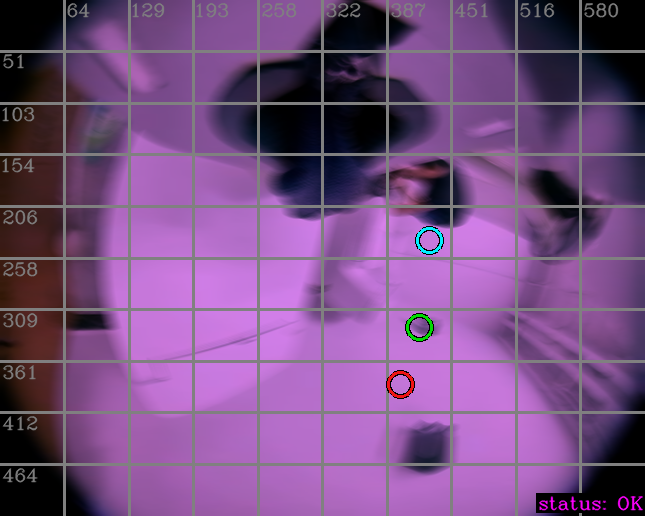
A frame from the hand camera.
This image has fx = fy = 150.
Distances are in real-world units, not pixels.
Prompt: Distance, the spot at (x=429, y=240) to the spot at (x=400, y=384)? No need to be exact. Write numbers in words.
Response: two thousand two hundred eight millimetres

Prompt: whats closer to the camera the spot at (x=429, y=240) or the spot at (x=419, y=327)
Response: the spot at (x=419, y=327)

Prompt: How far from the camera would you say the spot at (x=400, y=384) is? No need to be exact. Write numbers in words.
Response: five hundred forty-one millimetres

